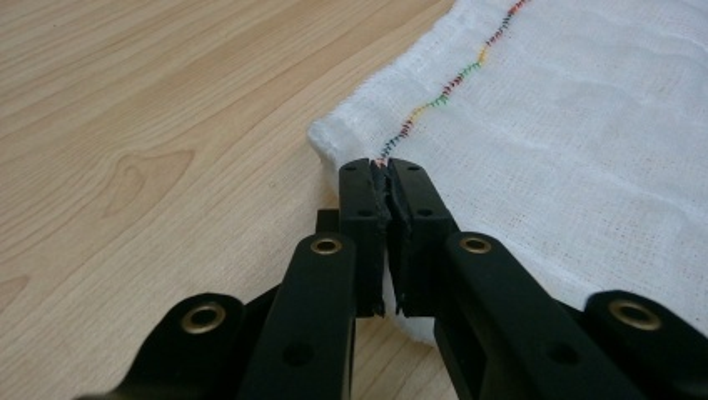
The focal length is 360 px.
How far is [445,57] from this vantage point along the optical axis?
0.549ft

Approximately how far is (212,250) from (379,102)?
84 mm

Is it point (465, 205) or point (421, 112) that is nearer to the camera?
point (465, 205)

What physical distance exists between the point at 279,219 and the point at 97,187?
0.227 feet

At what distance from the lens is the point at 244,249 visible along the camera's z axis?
124 millimetres

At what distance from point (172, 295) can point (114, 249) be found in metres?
0.03

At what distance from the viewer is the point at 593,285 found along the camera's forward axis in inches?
4.27

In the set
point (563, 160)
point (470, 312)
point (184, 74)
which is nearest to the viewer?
point (470, 312)

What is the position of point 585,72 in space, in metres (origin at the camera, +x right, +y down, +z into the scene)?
(0.107, -0.060, 0.167)

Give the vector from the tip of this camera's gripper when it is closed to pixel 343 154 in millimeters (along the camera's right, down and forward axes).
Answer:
(-9, -11, 18)

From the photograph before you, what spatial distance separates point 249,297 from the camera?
11.7cm

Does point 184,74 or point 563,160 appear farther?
point 184,74

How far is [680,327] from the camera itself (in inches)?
2.22

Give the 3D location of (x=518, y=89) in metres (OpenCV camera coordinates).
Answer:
(0.073, -0.050, 0.161)

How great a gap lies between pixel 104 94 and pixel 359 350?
147 mm

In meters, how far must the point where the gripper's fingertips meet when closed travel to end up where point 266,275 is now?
0.05

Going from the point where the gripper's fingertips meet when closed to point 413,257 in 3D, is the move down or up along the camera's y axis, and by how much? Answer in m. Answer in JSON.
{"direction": "down", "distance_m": 0.018}

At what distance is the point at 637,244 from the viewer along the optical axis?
117 millimetres

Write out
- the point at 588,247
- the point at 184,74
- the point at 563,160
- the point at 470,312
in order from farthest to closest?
the point at 184,74 > the point at 563,160 > the point at 588,247 > the point at 470,312

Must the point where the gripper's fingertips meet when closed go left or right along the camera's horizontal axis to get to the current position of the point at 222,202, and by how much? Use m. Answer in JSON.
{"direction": "left", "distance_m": 0.052}

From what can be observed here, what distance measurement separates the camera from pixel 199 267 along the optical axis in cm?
12.0

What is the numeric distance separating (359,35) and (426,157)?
78 millimetres

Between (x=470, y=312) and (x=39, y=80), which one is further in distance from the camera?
(x=39, y=80)

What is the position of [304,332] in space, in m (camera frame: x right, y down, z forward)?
(-0.007, 0.020, 0.055)

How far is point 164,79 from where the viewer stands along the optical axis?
0.517 ft

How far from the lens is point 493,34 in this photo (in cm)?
17.6
